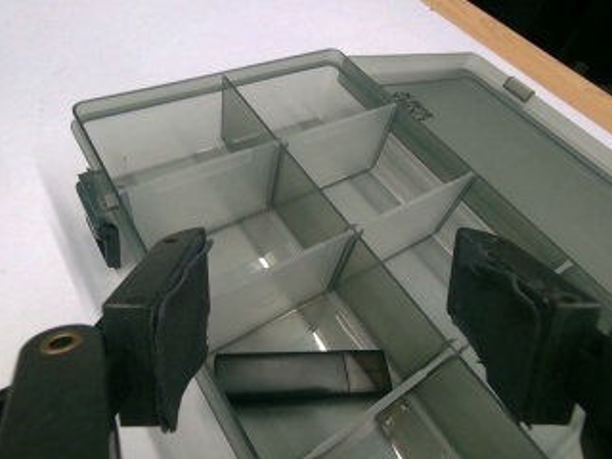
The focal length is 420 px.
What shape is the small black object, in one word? Rectangular
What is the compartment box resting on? A white tabletop
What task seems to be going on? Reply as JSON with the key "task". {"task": "picking up or placing a small item in an organizer box"}
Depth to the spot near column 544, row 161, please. 25.4 cm
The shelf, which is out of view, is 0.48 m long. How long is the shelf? 0.48 m
